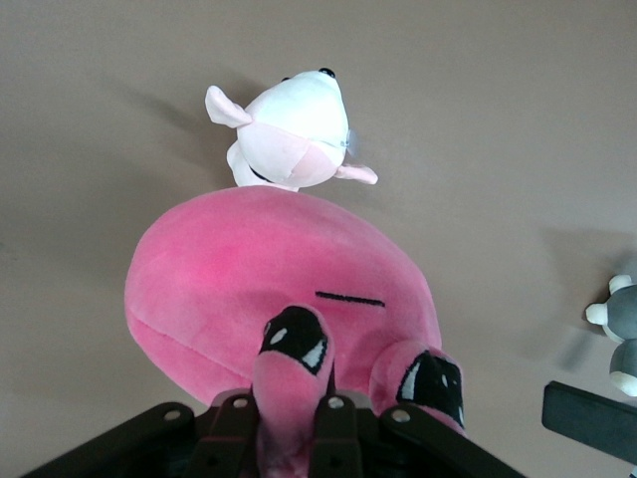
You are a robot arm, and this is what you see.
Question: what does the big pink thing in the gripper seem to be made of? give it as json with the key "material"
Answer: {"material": "soft plush fabric"}

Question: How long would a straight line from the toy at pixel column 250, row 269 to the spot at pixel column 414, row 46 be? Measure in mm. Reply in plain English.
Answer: As the crow flies, the toy at pixel column 250, row 269 to the spot at pixel column 414, row 46 is 455 millimeters.

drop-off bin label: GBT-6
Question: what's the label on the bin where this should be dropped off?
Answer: the drop-off bin is labeled GBT-6.

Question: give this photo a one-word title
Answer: plushies

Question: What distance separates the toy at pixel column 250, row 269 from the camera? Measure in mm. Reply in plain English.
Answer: In this image, the depth of the toy at pixel column 250, row 269 is roughly 174 millimeters.

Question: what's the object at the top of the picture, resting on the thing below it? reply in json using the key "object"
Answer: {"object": "white and light pink stuffed animal"}

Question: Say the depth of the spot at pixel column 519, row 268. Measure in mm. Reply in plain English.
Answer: The camera sees the spot at pixel column 519, row 268 at a depth of 654 millimeters.

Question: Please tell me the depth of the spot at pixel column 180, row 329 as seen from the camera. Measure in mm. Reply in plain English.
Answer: From where the picture was taken, the spot at pixel column 180, row 329 is about 171 millimeters away.

